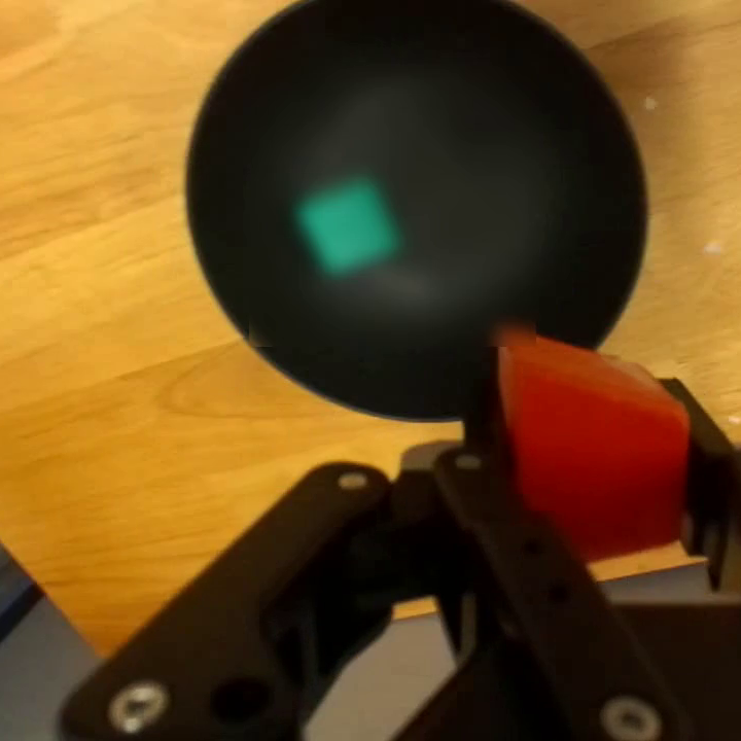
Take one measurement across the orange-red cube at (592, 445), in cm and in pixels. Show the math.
Actual size ≈ 3.3 cm
Opposite edges: (509, 445), (689, 445)
Size in the image = 689 - 509 = 180 px
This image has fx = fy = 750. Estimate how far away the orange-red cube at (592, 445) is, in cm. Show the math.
Depth = focal length × actual size / size in the image = 750 × 3.3 / 180 = 13.8 cm
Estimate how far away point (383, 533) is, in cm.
11.5
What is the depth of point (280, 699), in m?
0.08
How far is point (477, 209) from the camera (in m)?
0.33
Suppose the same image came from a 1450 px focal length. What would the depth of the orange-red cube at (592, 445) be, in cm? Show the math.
Depth = focal length × actual size / size in the image = 1450 × 3.3 / 180 = 26.6 cm
